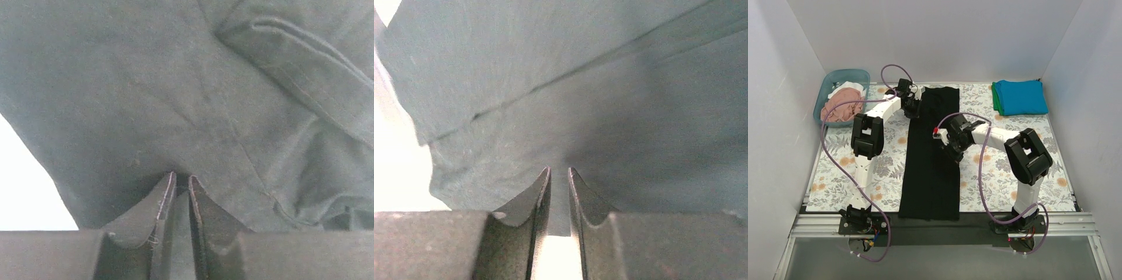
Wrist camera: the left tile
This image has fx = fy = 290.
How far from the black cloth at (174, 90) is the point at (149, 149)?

3.0 centimetres

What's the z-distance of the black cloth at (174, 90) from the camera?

13.4 centimetres

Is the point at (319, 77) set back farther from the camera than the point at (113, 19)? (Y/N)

Y

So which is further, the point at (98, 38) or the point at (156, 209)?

the point at (98, 38)

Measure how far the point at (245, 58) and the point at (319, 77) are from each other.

4.2 centimetres

